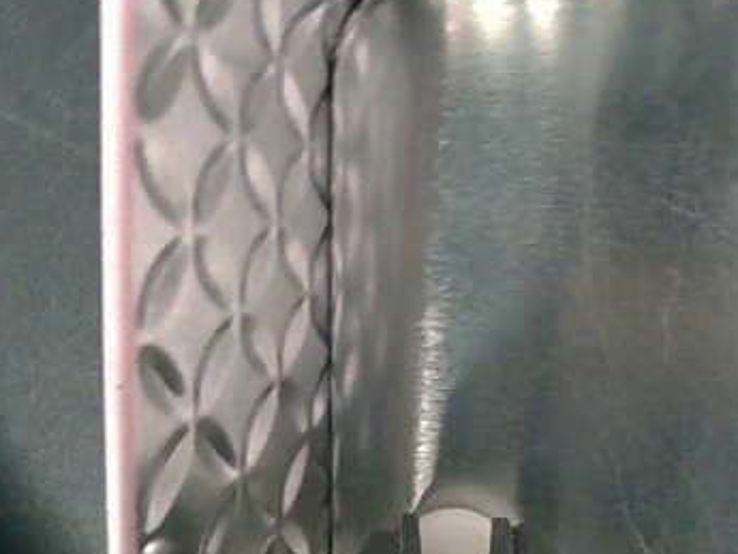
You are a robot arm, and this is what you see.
1. Which is the closer of the two, the point at (191,403) or the point at (379,362)? Return JSON.
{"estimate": "point at (191,403)"}
2. what depth is the point at (159,448) at
(Unit: m) No need to be exact. Return JSON.
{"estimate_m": 0.07}
3. Which has the lower depth value, the point at (63,240) or the point at (407,73)? Return JSON.
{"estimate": "point at (407,73)"}
4. For this image, determine the depth of the point at (347,118). (Unit: m) No need to be exact. Return JSON.
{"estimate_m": 0.11}
